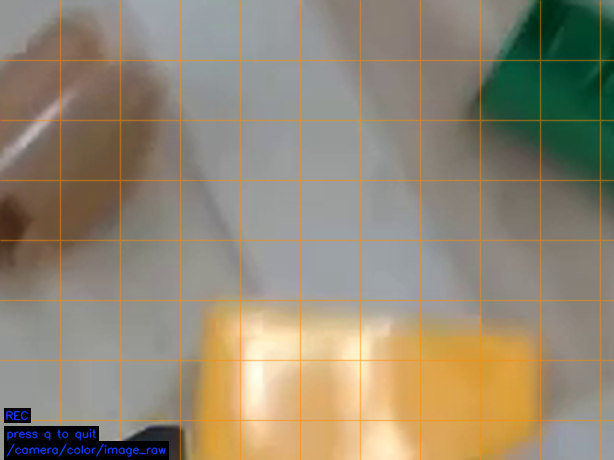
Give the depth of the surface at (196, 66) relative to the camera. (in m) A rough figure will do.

0.23 m.

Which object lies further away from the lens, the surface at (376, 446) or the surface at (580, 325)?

The surface at (580, 325).

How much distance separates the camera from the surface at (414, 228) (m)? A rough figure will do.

0.22 m.

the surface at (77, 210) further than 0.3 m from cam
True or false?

False.

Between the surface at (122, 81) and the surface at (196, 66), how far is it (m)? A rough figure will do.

0.04 m.

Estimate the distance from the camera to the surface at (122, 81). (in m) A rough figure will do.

0.20 m.

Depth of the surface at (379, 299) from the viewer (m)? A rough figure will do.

0.21 m.

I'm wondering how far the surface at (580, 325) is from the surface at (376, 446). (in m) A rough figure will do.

0.08 m.

